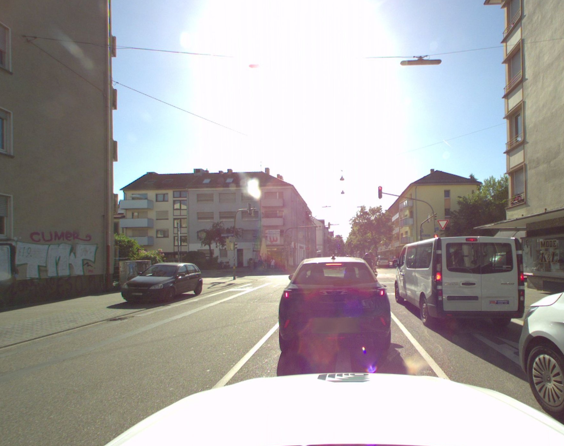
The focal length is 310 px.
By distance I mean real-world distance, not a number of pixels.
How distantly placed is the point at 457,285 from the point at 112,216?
15868 mm

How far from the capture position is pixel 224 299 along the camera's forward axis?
1249cm

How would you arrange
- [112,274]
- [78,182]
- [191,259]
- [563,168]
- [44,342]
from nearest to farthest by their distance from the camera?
[44,342] → [563,168] → [78,182] → [112,274] → [191,259]

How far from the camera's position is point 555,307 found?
2.50 meters

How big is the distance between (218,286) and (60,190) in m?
7.99

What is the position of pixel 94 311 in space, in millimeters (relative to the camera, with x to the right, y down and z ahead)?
(-5645, 2756, 10689)

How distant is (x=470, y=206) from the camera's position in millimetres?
35992

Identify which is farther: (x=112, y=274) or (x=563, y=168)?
(x=112, y=274)

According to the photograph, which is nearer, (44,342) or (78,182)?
(44,342)

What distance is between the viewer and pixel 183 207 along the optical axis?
55432mm

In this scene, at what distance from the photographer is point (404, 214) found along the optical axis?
4617cm

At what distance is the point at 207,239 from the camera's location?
4062 cm

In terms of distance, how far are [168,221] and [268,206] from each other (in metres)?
15.9

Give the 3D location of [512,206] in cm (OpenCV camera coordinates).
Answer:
(1105, -86, 1332)

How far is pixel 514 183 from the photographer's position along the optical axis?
44.6 feet

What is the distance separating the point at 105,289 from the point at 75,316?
21.2 ft

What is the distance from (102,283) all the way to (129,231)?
132 feet

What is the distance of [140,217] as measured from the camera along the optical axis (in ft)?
174

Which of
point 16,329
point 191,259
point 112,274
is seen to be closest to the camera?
point 16,329

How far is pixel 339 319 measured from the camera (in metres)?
4.32

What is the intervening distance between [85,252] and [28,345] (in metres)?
9.00

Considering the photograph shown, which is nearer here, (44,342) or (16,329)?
(44,342)

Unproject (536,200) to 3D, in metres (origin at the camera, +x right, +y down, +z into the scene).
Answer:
(10.72, -1.02, 11.58)
